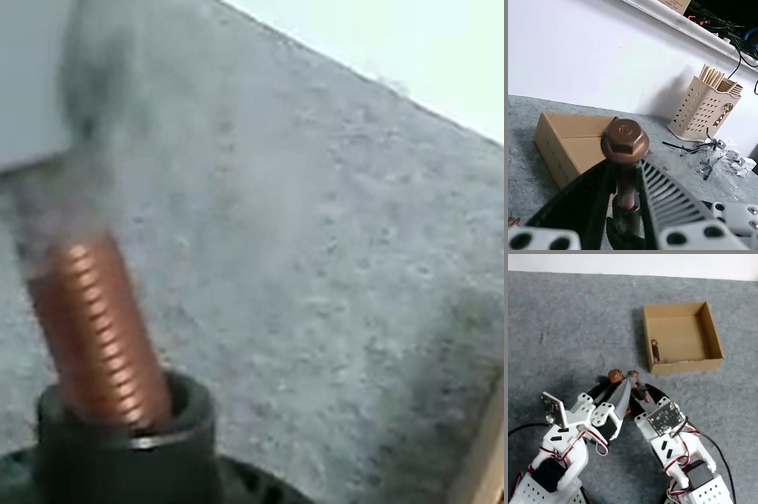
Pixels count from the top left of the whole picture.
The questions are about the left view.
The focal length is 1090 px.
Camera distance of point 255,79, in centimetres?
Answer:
About 47.1 centimetres.
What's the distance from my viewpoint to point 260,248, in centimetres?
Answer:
About 36.6 centimetres.
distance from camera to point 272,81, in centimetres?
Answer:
About 47.3 centimetres.
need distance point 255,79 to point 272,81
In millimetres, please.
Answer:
About 8 millimetres.
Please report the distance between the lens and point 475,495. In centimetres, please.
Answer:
About 22.7 centimetres.
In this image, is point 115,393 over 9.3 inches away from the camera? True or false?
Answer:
False.
